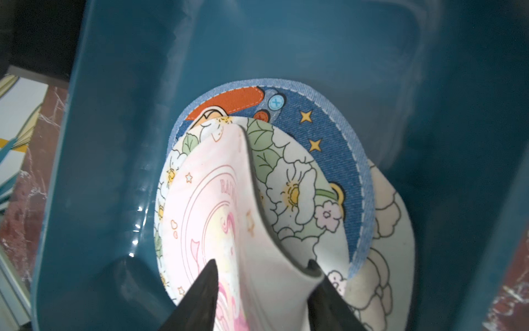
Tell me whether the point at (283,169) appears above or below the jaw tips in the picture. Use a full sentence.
In the picture, the point at (283,169) is above the jaw tips.
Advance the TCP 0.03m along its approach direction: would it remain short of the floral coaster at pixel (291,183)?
Yep.
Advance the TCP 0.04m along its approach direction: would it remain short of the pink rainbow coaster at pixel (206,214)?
Yep.
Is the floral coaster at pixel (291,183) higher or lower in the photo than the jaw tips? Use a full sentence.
The floral coaster at pixel (291,183) is higher in the photo.
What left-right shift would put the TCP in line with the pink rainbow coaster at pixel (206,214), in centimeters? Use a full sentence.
Lining my fingers up with the pink rainbow coaster at pixel (206,214) takes a sideways move of 4.4cm to the left.
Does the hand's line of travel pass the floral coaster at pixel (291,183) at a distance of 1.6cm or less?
Nope.
